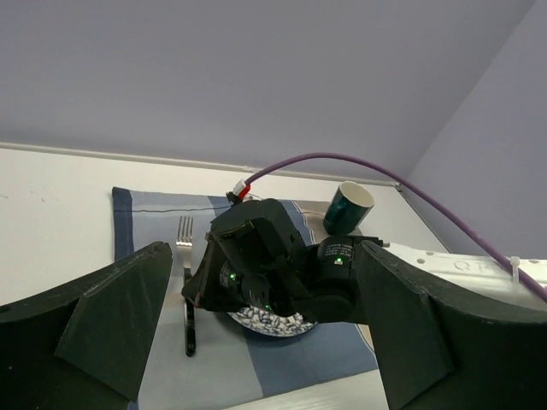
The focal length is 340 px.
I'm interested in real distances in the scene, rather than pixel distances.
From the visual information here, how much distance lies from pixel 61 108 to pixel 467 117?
979 millimetres

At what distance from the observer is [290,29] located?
65.3 centimetres

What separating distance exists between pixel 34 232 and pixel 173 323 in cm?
25.7

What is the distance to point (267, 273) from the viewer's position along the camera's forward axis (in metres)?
0.326

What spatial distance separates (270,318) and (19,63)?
0.596 meters

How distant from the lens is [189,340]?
0.454 meters

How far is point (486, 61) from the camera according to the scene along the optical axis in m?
0.853

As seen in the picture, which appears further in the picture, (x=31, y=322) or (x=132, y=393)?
(x=132, y=393)

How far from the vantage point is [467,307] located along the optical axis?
0.074m

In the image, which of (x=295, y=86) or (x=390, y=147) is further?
(x=390, y=147)

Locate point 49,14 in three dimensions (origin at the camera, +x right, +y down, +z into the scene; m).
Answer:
(-0.360, -0.310, 0.526)

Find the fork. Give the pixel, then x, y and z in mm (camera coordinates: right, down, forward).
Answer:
[190,335], at (-118, 173, 460)

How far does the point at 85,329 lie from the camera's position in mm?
84

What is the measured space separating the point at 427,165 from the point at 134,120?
32.74 inches

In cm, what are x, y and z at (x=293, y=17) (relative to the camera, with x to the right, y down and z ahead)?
(3.4, -37.0, 63.8)

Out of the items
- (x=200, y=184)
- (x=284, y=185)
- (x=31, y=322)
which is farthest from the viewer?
(x=284, y=185)

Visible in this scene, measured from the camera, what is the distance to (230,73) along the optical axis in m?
0.677

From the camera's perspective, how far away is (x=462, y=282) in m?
0.282
